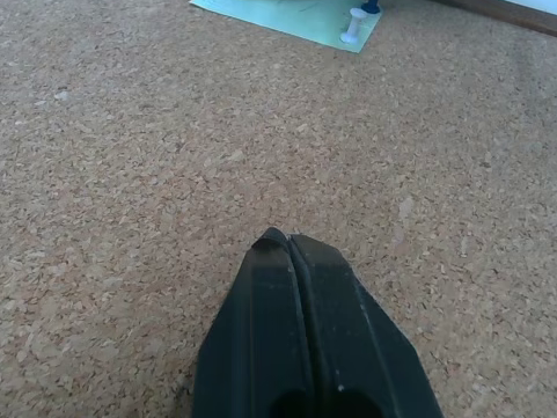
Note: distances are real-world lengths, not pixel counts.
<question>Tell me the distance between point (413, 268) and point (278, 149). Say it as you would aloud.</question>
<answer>Five centimetres.</answer>
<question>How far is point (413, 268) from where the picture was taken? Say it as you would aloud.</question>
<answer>Eleven centimetres.</answer>
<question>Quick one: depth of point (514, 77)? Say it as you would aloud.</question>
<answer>Eighteen centimetres.</answer>
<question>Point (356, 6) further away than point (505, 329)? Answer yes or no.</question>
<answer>Yes.</answer>
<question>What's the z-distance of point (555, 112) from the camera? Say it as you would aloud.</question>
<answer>Seventeen centimetres.</answer>
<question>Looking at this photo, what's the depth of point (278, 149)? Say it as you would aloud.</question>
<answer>Fourteen centimetres.</answer>
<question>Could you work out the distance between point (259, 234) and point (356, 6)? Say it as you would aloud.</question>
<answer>Fourteen centimetres.</answer>
